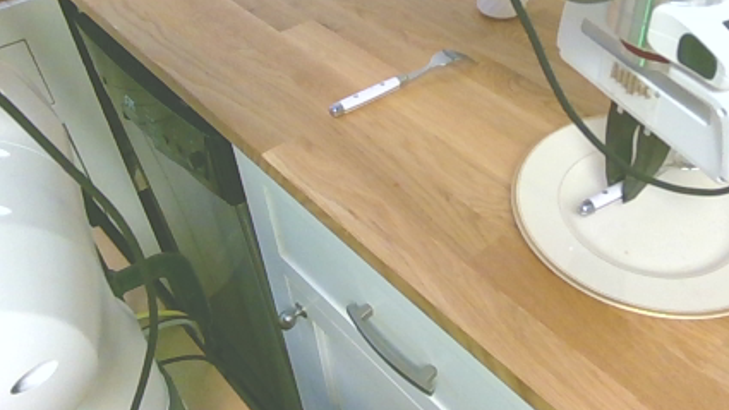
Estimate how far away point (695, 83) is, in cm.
44.5
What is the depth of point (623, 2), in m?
0.457
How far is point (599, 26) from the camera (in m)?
0.533
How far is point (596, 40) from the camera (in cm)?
53.9
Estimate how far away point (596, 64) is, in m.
0.548
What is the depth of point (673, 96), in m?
0.482
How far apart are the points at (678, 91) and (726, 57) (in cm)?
6.8
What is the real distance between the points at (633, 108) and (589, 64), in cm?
5.7
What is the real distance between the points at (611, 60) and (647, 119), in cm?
5.4
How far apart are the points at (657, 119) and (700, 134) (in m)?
0.041
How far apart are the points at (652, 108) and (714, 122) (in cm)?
5.8
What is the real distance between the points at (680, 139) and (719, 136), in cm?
3.8
